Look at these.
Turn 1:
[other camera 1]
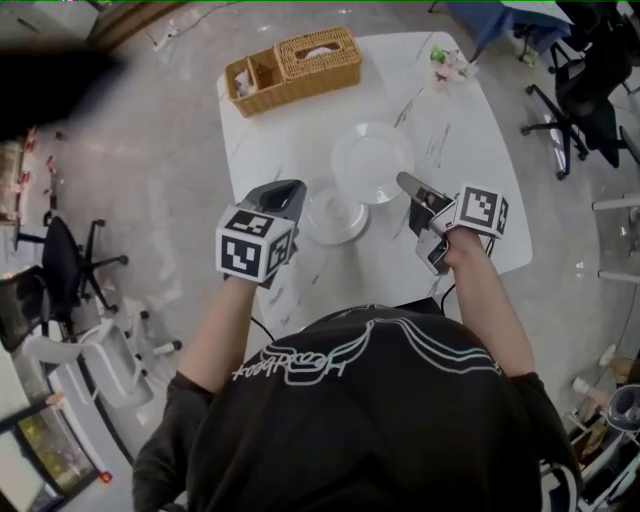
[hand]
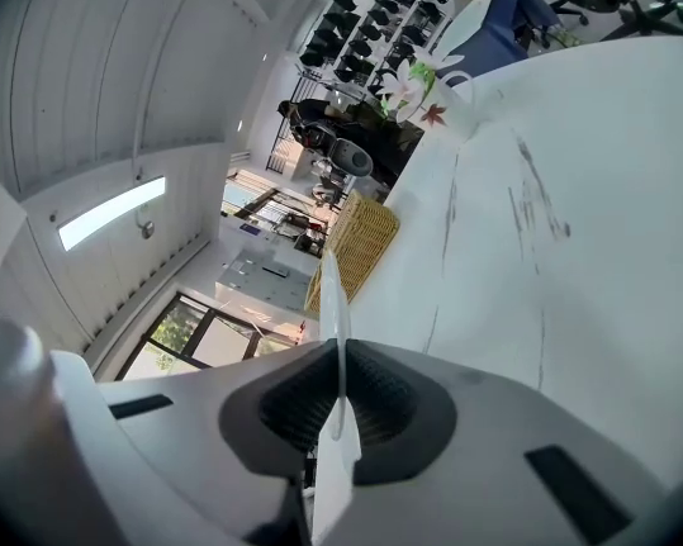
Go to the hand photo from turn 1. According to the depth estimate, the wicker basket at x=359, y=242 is 14.9 inches from the camera.
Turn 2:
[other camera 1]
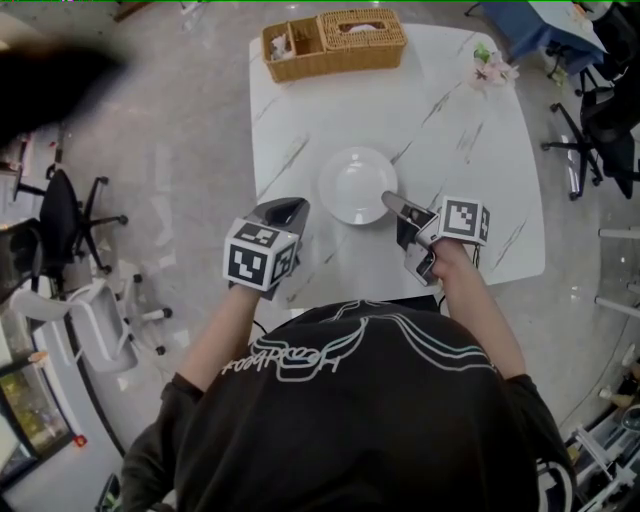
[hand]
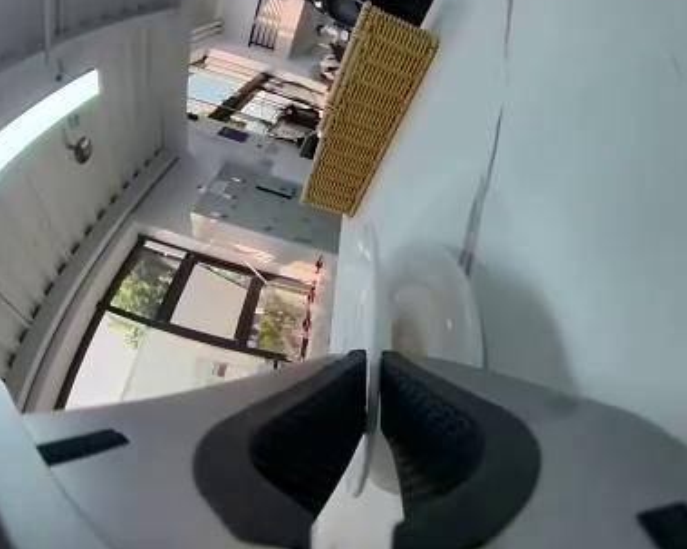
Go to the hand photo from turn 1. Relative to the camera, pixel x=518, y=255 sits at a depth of 4.9 inches.
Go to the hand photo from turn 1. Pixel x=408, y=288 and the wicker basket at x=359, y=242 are 5.9 inches apart.
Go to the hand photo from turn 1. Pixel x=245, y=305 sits 105.3 inches from the camera.
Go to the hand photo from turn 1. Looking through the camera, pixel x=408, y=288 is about 10.6 inches away.
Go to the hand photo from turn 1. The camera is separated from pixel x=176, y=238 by 100.0 inches.
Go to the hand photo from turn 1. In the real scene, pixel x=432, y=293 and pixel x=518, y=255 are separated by 4.2 inches, point to point.
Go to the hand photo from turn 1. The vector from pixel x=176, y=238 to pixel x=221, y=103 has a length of 87.7 inches.
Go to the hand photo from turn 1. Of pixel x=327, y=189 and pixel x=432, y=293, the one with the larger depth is pixel x=327, y=189.
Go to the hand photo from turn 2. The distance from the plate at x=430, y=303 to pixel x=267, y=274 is 124.3 inches.
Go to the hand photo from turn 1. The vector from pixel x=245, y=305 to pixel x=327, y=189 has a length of 92.1 inches.
